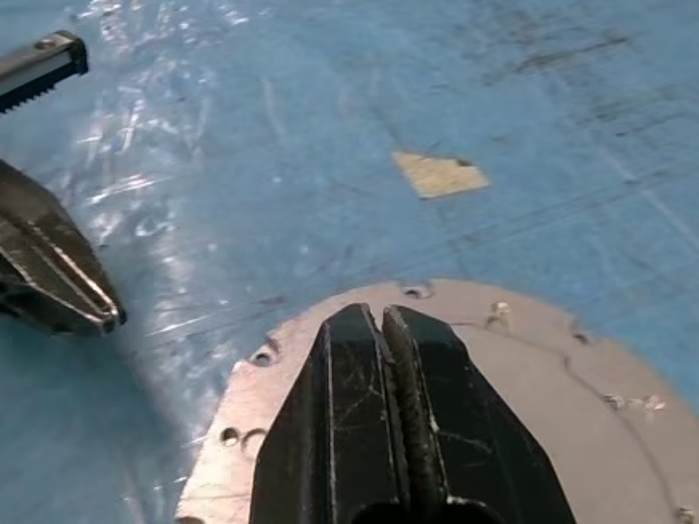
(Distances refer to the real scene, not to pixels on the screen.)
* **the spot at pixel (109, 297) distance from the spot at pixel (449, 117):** 15.7 cm
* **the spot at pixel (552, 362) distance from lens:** 12.3 cm
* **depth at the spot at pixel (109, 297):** 14.1 cm
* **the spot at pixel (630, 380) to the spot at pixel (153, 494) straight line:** 11.1 cm
